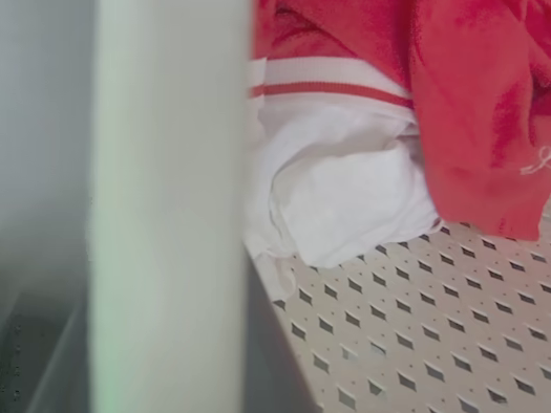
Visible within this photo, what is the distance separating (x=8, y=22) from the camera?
1.118ft

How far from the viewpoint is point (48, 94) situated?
37.3cm

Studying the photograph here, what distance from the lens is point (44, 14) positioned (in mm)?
347

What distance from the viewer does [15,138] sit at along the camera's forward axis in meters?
0.374

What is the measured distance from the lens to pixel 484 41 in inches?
7.34

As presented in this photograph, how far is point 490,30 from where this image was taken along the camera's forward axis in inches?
7.31
